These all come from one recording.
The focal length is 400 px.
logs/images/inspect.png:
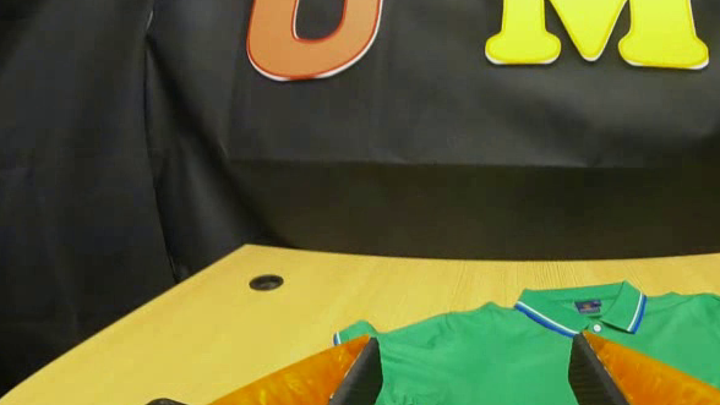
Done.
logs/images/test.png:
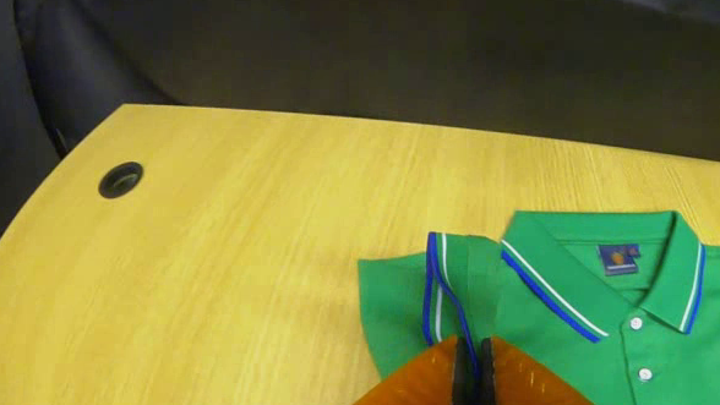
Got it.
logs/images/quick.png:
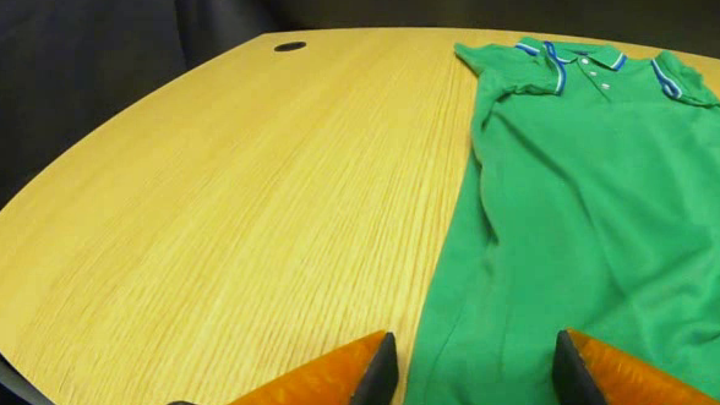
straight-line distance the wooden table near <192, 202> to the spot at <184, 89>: 30.4 centimeters
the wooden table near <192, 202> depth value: 26.7 centimeters
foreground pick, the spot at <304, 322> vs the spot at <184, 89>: the spot at <304, 322>
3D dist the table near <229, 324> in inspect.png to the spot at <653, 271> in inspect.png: 57.7 centimeters
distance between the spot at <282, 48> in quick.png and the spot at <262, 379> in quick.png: 57.5 centimeters
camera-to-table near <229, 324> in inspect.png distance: 43.8 centimeters
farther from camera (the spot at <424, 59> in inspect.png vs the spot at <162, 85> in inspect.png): the spot at <162, 85> in inspect.png
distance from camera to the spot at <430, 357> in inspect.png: 34.9 centimeters
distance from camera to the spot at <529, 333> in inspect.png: 35.3 centimeters
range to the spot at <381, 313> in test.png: 22.0 centimeters
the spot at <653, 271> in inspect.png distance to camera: 43.5 centimeters
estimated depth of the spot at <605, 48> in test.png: 23.8 centimeters
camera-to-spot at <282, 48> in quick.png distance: 59.0 centimeters
